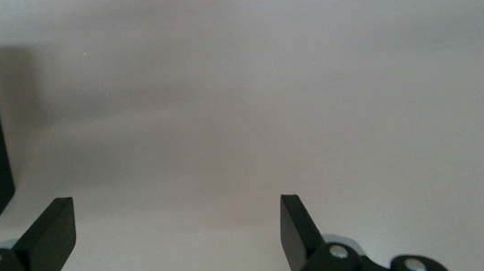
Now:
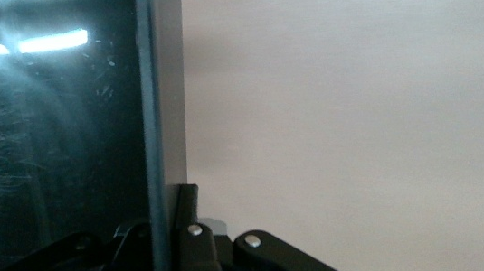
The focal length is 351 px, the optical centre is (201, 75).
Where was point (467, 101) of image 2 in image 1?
[221, 10]
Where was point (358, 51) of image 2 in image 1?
out of view
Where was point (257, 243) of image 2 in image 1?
on the gripper
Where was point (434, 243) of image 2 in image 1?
[215, 102]
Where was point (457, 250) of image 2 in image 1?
[229, 105]
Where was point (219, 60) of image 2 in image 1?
out of view
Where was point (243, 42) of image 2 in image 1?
out of view
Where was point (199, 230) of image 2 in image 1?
on the gripper
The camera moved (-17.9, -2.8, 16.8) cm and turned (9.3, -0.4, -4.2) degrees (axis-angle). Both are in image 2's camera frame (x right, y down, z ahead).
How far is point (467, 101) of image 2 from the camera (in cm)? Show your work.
Same point in image 1: (221, 10)
Lens distortion: small
With the camera's turn undone = (221, 10) rotated by (-9.3, 0.4, 4.2) degrees = (226, 69)
Shift in x = 226 - 467 = -241 px
Pixels from centre = 226 - 201 = 25 px
Depth = (focal length * move right - pixels from centre * move ahead) / shift = (351 * (-17.9) - 25 * 16.8) / (-241) = (-6282.9 - 420) / (-241) = -6702.9 / (-241) = 27.8 cm
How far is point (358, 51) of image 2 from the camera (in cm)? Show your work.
Same point in image 1: out of view, so can't triangulate
Depth by eye ≈ 27.4 cm
